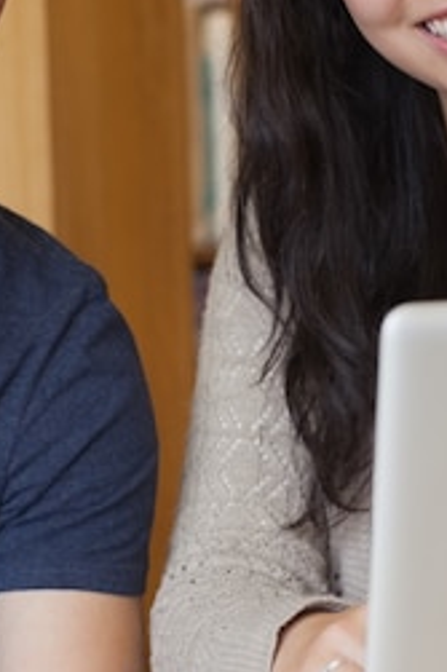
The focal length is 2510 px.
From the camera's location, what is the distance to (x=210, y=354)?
2010 millimetres

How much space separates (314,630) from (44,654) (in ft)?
1.10

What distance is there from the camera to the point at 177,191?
10.4ft

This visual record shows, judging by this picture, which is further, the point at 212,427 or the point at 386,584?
the point at 212,427

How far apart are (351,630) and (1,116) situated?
4.96 feet

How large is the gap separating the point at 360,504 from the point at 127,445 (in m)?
0.19

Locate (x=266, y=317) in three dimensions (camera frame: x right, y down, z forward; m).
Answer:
(0.03, -0.02, 2.02)

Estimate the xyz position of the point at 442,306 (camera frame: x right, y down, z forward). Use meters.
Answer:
(0.10, -0.01, 1.12)

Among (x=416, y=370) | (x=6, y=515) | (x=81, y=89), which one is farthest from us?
(x=81, y=89)

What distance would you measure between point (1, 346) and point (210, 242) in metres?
1.71

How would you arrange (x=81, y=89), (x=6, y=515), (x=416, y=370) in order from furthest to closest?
1. (x=81, y=89)
2. (x=6, y=515)
3. (x=416, y=370)

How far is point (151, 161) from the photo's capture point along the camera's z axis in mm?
3154

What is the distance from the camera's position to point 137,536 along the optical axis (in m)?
1.95

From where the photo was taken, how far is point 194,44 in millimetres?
3581

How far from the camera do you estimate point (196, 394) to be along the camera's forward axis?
203 cm

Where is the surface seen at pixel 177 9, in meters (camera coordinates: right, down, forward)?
(-0.06, -0.41, 3.16)

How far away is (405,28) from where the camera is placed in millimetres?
1992

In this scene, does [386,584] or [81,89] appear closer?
[386,584]

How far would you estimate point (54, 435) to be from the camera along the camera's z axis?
75.2 inches

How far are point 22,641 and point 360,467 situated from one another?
29 centimetres

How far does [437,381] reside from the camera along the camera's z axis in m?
1.12

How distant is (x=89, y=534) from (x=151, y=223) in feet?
4.21

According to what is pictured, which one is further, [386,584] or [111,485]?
[111,485]
